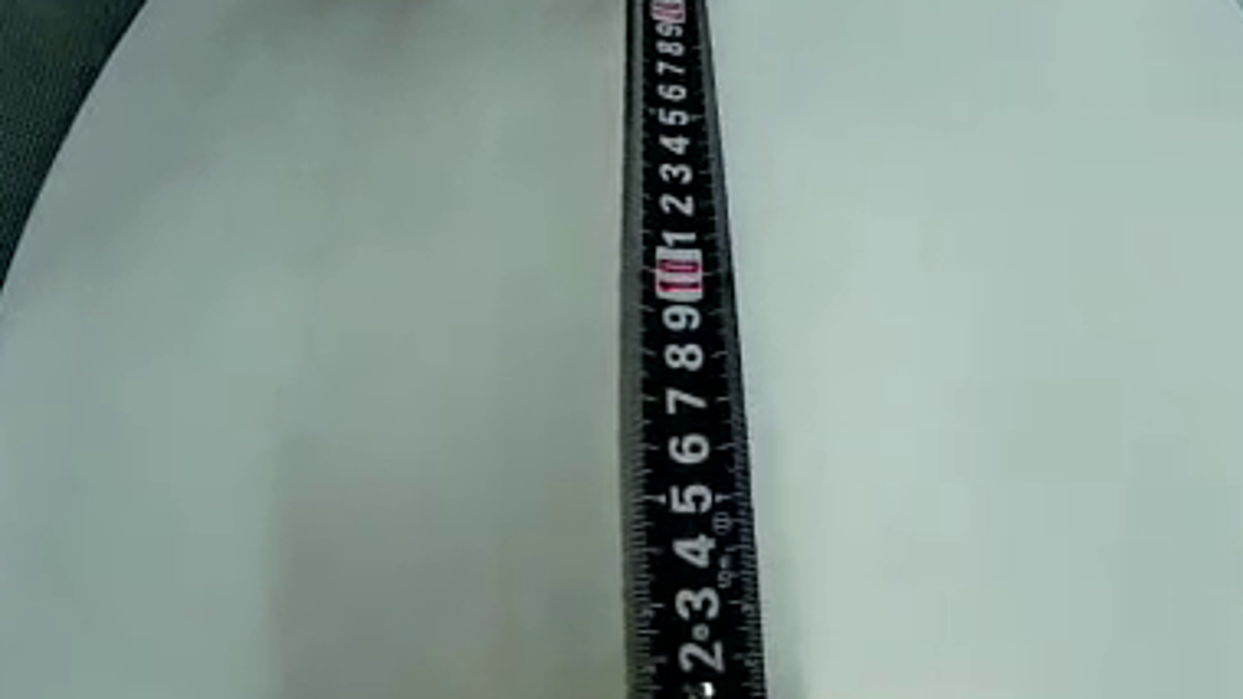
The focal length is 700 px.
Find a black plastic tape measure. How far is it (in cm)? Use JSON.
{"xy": [696, 674], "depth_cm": 11.3}
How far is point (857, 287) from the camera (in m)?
0.16
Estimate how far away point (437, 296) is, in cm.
16.3
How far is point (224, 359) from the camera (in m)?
0.16
